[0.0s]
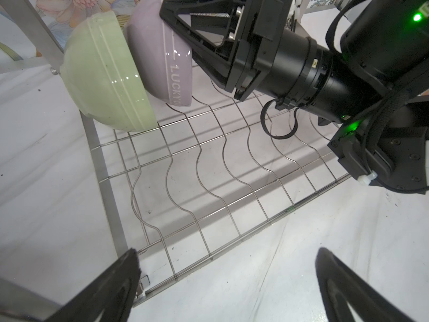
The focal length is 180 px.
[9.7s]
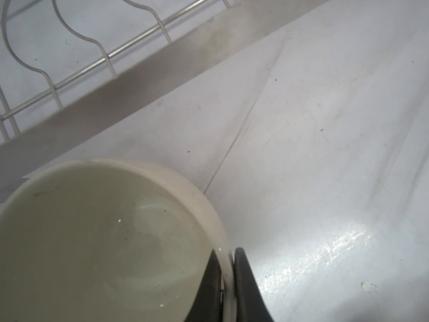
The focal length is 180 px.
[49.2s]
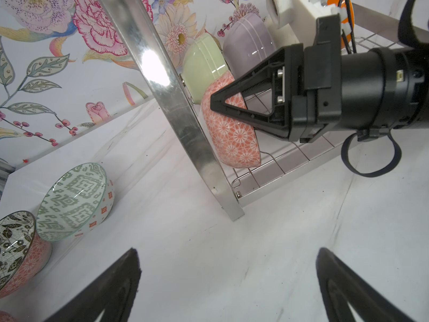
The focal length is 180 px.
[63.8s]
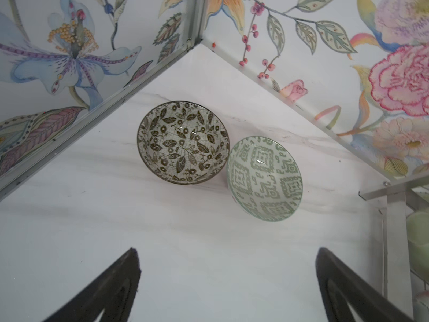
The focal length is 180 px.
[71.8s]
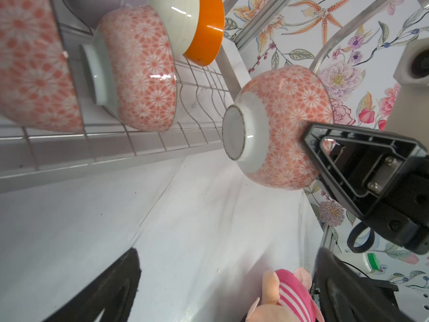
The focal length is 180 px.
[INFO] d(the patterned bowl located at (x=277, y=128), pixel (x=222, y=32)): 23 cm
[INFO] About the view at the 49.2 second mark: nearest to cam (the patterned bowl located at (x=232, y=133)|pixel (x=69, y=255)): The patterned bowl located at (x=232, y=133)
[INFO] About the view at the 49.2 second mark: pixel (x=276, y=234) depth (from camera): 24 cm
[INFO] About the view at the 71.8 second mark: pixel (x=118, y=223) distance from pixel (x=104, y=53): 16 cm
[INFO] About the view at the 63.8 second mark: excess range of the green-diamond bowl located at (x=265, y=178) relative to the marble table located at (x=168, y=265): 7 cm
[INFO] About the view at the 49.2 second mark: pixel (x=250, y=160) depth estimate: 20 cm
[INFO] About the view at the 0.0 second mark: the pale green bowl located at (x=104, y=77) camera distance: 16 cm
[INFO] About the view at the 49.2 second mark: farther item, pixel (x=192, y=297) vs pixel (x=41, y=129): Pixel (x=41, y=129)
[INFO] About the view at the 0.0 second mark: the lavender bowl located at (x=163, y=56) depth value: 18 cm
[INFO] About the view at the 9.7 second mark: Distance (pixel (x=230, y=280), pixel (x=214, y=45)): 15 cm
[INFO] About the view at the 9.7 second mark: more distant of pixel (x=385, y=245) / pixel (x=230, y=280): Pixel (x=385, y=245)
